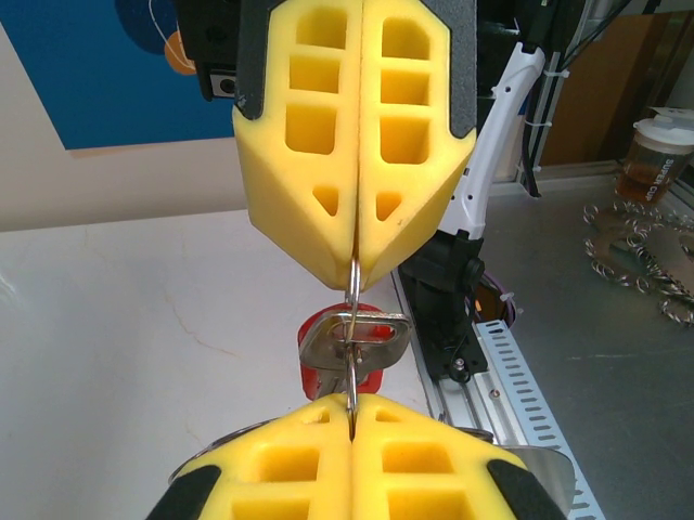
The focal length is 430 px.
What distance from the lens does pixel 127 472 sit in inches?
16.79

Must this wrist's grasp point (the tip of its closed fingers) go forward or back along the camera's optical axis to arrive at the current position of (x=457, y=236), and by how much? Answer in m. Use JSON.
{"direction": "forward", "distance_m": 0.353}

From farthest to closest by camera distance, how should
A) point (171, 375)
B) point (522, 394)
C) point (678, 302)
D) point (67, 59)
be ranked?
point (67, 59) > point (678, 302) > point (171, 375) > point (522, 394)

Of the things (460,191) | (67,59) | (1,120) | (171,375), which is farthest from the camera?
(1,120)

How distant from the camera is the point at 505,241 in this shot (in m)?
0.676

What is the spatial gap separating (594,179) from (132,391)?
83.8cm

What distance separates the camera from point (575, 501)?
39.4 centimetres

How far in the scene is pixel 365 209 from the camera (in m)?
0.083

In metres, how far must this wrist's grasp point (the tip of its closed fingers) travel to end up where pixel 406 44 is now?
0.084

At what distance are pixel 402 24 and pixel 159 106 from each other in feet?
2.190

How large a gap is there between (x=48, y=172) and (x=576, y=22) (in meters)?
0.785

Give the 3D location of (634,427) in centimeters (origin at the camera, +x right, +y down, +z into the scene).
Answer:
(30.4, 17.8, 44.6)

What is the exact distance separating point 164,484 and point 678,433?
0.528 metres

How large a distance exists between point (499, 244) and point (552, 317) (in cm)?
15.5

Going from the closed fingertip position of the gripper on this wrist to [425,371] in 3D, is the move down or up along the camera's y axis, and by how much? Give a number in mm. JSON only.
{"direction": "down", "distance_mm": 98}

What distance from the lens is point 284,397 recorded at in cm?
48.5

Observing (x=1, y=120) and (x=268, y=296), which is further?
(x=1, y=120)

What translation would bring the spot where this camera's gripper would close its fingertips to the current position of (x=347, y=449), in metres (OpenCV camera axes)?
(-0.002, -0.004, -0.024)

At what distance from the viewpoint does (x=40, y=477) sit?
0.426 metres

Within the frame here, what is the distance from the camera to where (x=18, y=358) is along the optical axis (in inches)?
21.09

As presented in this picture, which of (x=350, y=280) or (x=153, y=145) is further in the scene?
(x=153, y=145)

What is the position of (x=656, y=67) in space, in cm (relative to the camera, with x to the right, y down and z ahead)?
(67.1, -41.7, 91.7)

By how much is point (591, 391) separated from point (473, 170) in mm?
286

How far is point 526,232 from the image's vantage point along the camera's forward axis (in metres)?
0.690

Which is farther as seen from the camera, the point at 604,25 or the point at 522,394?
the point at 604,25

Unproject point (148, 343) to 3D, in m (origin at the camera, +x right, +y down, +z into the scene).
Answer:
(-0.257, 0.109, 0.547)

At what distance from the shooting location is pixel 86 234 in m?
0.719
